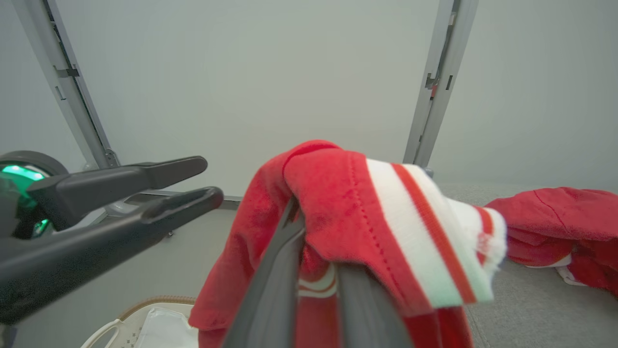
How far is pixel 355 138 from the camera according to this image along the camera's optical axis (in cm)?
67.2

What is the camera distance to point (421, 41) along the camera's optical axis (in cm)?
54.0

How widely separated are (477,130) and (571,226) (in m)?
0.50

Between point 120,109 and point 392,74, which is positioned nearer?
point 392,74

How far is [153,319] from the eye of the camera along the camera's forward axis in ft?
1.40

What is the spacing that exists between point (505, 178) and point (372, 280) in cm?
84.6

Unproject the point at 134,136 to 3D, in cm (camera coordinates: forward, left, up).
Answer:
(73.2, 54.7, 11.4)

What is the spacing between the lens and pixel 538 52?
52.0 centimetres

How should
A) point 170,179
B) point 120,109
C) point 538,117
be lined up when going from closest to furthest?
point 170,179 → point 538,117 → point 120,109

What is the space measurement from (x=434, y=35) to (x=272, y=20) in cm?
37.3

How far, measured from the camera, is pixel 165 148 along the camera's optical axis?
743mm

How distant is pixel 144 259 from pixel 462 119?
0.97m

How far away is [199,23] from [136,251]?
0.63m

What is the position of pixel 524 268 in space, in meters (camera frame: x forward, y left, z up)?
(0.263, -0.248, -0.111)

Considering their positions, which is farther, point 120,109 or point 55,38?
point 120,109

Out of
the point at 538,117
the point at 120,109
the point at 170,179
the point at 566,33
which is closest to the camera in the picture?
the point at 170,179

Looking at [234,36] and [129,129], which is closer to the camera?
[234,36]

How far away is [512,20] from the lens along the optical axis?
0.50 m

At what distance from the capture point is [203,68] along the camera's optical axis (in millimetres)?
610

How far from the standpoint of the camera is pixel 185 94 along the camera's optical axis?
2.130ft

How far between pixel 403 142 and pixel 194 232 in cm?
70.9

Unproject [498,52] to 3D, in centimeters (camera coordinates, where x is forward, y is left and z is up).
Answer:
(53.1, -44.0, 27.6)

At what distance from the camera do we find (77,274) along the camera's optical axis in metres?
0.08
